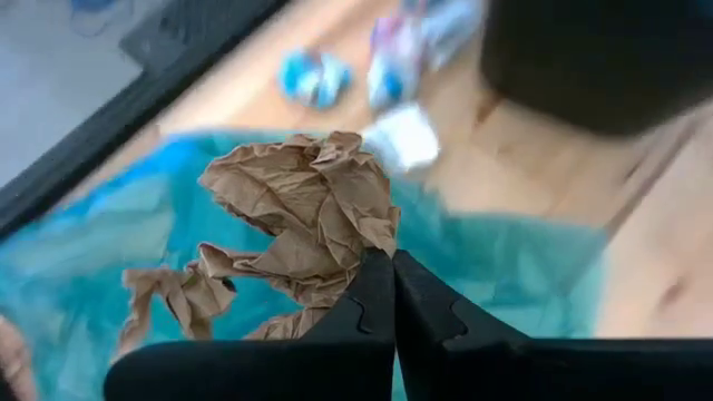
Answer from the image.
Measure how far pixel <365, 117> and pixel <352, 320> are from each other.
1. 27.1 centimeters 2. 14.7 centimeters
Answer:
1.
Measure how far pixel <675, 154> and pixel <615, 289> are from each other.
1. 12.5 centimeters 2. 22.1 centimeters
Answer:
1.
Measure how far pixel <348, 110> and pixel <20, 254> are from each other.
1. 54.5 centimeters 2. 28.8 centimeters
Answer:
2.
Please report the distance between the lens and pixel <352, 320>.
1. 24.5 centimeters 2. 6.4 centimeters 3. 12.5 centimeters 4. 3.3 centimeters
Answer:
2.
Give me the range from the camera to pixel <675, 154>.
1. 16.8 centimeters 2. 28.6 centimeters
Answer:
2.
